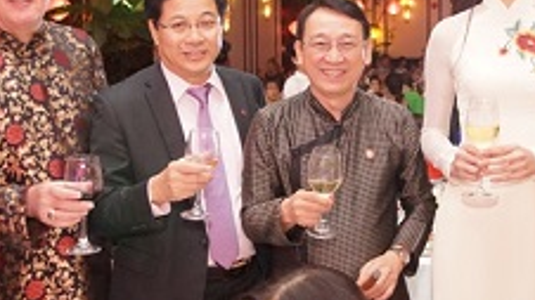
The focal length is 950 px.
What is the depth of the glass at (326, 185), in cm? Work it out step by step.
Edges: (322, 144), (325, 240)
Real size ≈ 19.7 cm
Size in the image = √((325 - 322)² + (240 - 144)²) = 96 px
Depth = focal length × real size / size in the image = 950 × 19.7 / 96 = 194.9 cm
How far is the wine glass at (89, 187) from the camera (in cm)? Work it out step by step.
Edges: (82, 153), (82, 257)
Real size ≈ 19.9 cm
Size in the image = 257 - 153 = 104 px
Depth = focal length × real size / size in the image = 950 × 19.9 / 104 = 181.8 cm
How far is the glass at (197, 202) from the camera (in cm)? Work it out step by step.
Edges: (210, 126), (201, 221)
Real size ≈ 19.6 cm
Size in the image = √((210 - 201)² + (221 - 126)²) = 95 px
Depth = focal length × real size / size in the image = 950 × 19.6 / 95 = 196.0 cm
